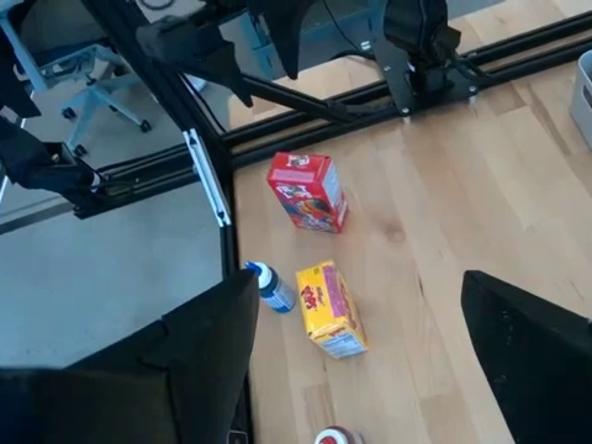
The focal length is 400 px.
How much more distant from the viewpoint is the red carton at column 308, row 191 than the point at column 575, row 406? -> 42.3 cm
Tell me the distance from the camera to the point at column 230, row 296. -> 8.7 cm
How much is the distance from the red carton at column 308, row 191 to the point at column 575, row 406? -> 43.0 cm
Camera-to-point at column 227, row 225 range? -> 62.9 cm
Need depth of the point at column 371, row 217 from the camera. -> 56.0 cm
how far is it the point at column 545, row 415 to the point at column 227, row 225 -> 57.9 cm
